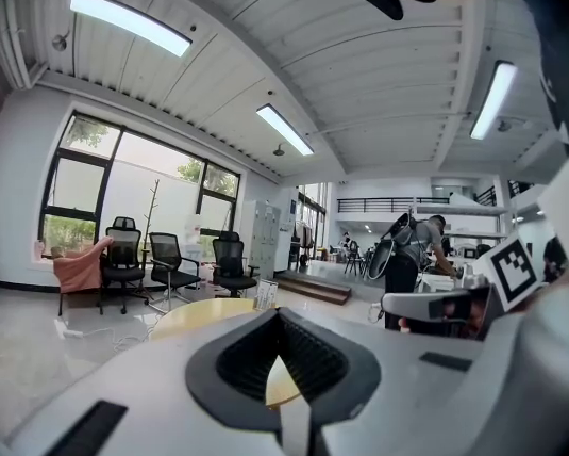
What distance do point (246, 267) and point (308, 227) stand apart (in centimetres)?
266.1

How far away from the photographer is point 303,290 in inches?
129.36

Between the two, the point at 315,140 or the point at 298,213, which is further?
the point at 298,213

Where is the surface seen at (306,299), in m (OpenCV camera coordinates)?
(0.446, 1.399, 2.969)

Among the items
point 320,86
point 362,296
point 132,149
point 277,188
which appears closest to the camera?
point 320,86

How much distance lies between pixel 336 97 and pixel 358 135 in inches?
36.90

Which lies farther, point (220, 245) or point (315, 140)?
point (315, 140)

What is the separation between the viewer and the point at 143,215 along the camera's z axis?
2180 millimetres

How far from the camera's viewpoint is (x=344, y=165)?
333.3cm

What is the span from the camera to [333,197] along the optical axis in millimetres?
5255

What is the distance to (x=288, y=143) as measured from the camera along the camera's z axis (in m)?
2.947

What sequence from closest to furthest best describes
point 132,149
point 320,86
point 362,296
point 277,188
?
1. point 320,86
2. point 132,149
3. point 362,296
4. point 277,188

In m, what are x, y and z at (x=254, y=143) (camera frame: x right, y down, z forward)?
(-0.590, -1.735, 3.027)

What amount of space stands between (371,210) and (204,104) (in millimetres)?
4901

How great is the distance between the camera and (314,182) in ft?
13.387

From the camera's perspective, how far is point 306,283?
140.52 inches

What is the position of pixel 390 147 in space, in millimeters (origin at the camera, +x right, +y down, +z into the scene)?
(2004, -1499, 2561)

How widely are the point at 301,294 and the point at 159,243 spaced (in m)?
2.784

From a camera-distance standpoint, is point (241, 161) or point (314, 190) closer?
point (241, 161)

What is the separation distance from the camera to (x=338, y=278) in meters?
3.897

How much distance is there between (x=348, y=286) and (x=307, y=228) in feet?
7.630

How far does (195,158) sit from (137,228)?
1806 mm

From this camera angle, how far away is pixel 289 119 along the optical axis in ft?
7.523
